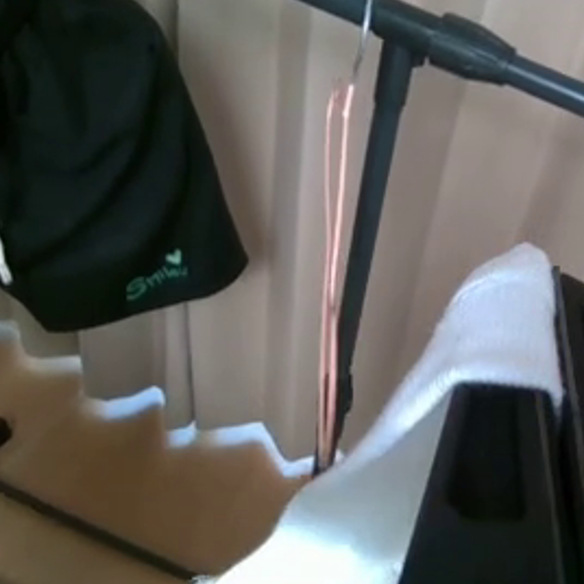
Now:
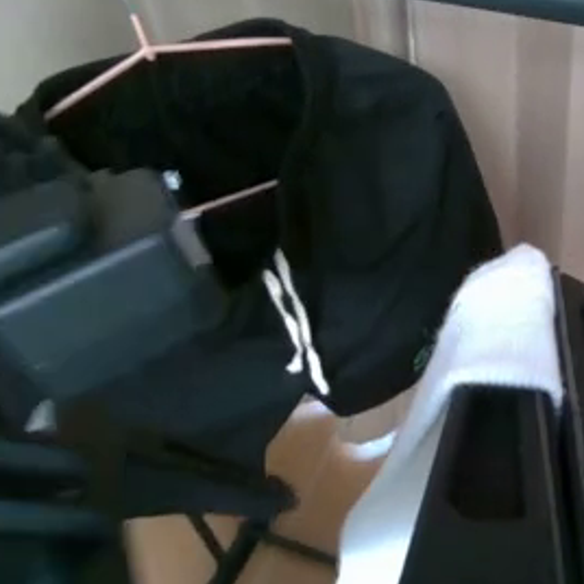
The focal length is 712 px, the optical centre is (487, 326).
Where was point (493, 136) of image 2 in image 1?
[251, 107]
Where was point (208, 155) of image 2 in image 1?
out of view
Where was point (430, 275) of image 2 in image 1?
[134, 195]
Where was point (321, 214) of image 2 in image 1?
[20, 105]
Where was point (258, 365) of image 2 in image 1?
out of view
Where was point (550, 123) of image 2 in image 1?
[296, 102]
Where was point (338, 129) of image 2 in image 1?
[44, 31]
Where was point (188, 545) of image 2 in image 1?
out of view
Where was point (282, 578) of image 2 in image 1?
out of view
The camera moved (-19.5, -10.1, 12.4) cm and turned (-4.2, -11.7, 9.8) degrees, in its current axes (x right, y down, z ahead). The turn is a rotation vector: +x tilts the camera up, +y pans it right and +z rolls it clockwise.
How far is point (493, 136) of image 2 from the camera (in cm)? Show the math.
Match in image 1: (251, 107)
Lens distortion: small
Without the rotation = (251, 107) rotated by (4.2, 11.7, -9.8) degrees = (363, 92)
Shift in x = 363 − 493 = -130 px
Pixels from centre = 363 − 487 = -124 px
Depth = (focal length × move right − pixels from centre × move ahead) ÷ shift = (712 × (-19.5) − (-124) × 12.4) ÷ (-130) = (-13884 − (-1537.6)) ÷ (-130) = -12346.4 ÷ (-130) = 95.0 cm
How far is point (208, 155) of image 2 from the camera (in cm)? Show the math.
Match in image 1: out of view, so can't triangulate
Depth ≈ 57.1 cm
